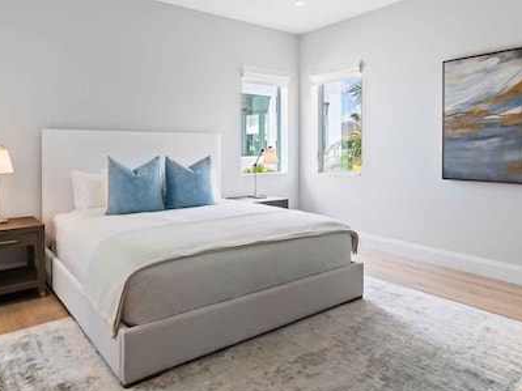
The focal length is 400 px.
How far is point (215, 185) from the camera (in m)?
4.180
